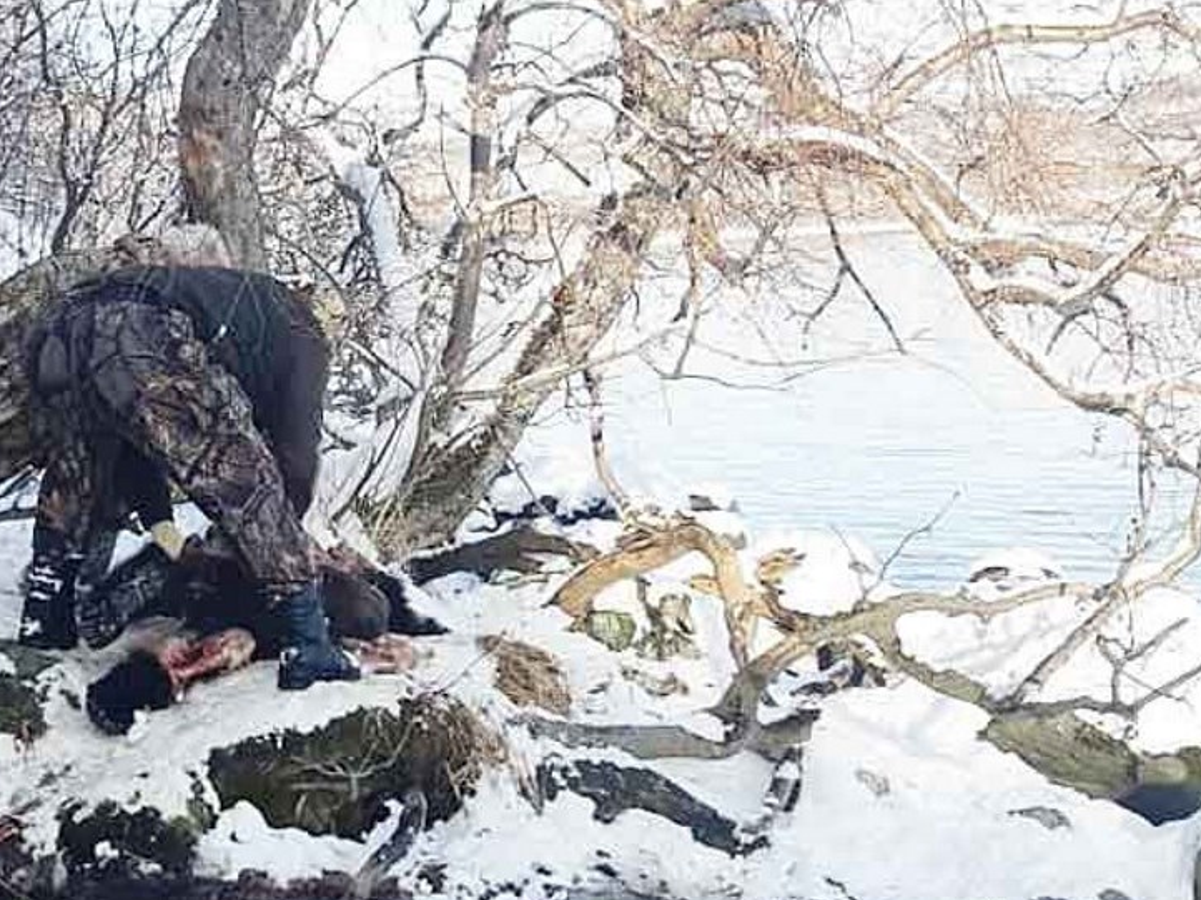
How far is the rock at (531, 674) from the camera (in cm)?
535.2
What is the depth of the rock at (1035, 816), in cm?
484.8
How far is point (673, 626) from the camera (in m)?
6.719
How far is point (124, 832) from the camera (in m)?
4.195
